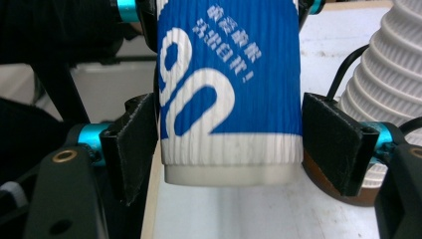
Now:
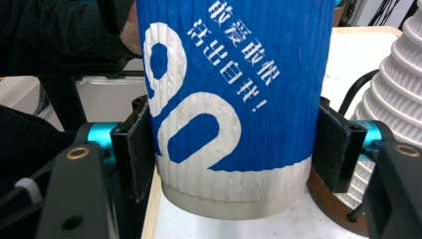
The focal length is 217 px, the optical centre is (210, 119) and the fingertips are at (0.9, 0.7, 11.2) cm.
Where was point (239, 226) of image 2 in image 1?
[236, 202]
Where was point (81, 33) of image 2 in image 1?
[79, 14]
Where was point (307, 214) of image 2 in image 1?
[300, 188]
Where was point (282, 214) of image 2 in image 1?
[277, 189]
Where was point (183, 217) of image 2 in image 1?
[184, 195]
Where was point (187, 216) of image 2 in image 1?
[189, 192]
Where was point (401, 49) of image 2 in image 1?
[390, 22]
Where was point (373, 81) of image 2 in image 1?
[364, 56]
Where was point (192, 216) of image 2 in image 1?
[194, 190]
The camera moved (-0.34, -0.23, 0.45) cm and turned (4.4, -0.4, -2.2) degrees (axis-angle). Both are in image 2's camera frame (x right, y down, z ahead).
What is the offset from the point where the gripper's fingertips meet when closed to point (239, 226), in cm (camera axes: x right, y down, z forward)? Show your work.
In image 1: (236, 202)
Lens distortion: small
Corrected for the turn = (236, 202) rotated by (-4.4, 0.4, 2.2) degrees = (235, 223)
Shift in x = 235 - 239 = -4 px, too small to triangulate
Depth by eye ≈ 21.7 cm
Right of the camera = (x - centre x) * depth / focal length = (239 - 210) * 21.7 / 217 = 2.9 cm
Down from the camera = (y - centre y) * depth / focal length = (226 - 119) * 21.7 / 217 = 10.7 cm
Offset = (right, down, depth) - fingertips = (2.9, 10.7, 21.7) - (0.9, 0.7, 11.2) = (2.0, 10.0, 10.5) cm
Is that point where the fingertips would close? no
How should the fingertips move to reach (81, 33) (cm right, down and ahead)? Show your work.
In image 1: (79, 14)
Lens distortion: small
Corrected for the turn = (79, 14) rotated by (-4.4, 0.4, 2.2) degrees = (89, 30)
Shift in x = 89 - 81 = 8 px, too small to triangulate
Depth by eye ≈ 27.6 cm
Right of the camera ≈ -16.7 cm
Down from the camera ≈ -11.0 cm
Offset = (right, down, depth) - fingertips = (-16.7, -11.0, 27.6) - (0.9, 0.7, 11.2) = (-17.6, -11.7, 16.4) cm
Is that point where the fingertips would close? no
